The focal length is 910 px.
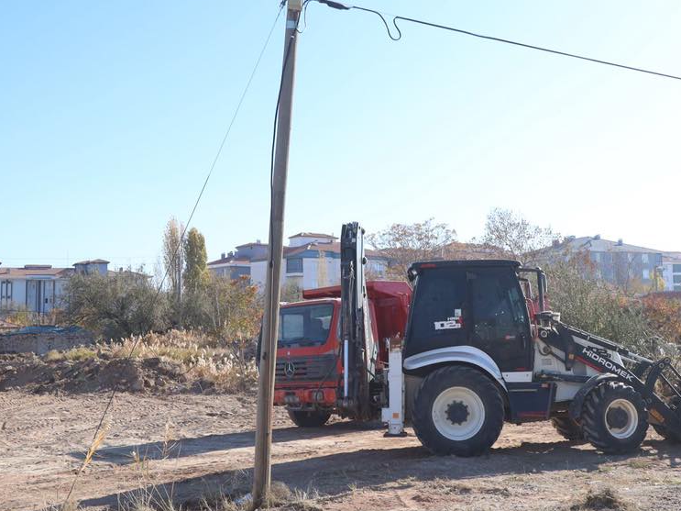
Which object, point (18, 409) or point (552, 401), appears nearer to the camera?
point (552, 401)

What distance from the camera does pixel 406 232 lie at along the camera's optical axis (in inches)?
1795

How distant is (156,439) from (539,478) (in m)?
7.62

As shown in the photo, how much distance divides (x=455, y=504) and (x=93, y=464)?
5953 mm

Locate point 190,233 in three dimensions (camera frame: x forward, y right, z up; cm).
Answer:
(5667, -916, 135)

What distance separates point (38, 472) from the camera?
1271 centimetres

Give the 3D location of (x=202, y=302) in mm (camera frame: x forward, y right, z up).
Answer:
(41721, -6191, -2100)

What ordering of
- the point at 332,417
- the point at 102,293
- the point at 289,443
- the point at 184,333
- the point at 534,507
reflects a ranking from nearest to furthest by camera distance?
the point at 534,507, the point at 289,443, the point at 332,417, the point at 184,333, the point at 102,293

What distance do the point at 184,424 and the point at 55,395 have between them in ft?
26.7

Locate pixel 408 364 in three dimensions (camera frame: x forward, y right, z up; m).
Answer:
(12.24, 0.91, -1.46)

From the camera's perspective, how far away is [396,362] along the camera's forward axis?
1210 centimetres

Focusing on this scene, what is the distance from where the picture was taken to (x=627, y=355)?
13153mm

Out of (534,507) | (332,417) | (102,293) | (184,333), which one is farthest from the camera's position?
(102,293)

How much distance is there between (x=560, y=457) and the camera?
12.3 metres

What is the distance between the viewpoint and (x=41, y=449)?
1517cm

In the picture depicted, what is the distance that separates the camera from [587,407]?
12.1 meters

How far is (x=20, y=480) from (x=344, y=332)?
15.2ft

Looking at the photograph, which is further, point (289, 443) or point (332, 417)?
point (332, 417)

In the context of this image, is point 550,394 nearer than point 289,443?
Yes

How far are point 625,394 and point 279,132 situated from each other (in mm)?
6174

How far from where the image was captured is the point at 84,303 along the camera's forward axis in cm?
4120

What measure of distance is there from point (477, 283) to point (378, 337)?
3.89m

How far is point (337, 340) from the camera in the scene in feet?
48.6
